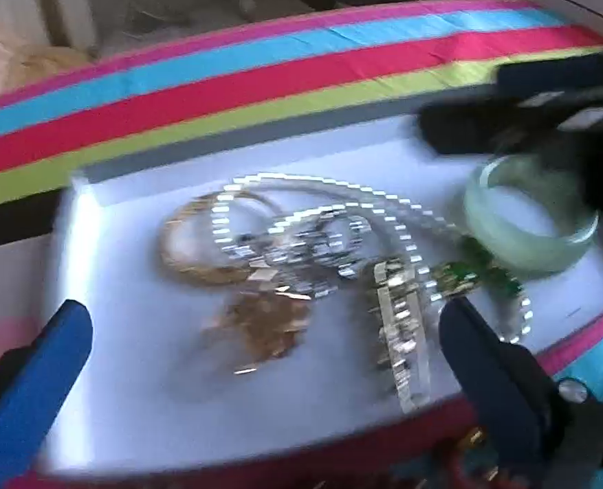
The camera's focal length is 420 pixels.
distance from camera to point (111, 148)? It's roughly 28 cm from the lens.
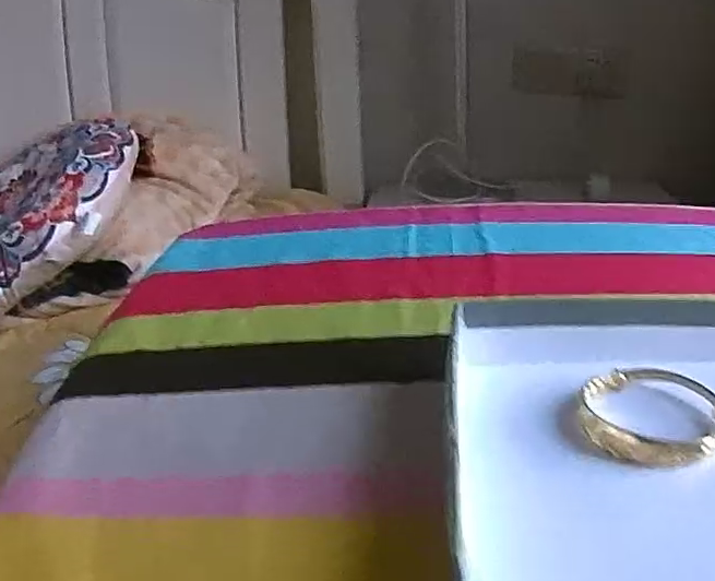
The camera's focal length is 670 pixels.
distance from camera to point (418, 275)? It's roughly 41 cm from the lens.
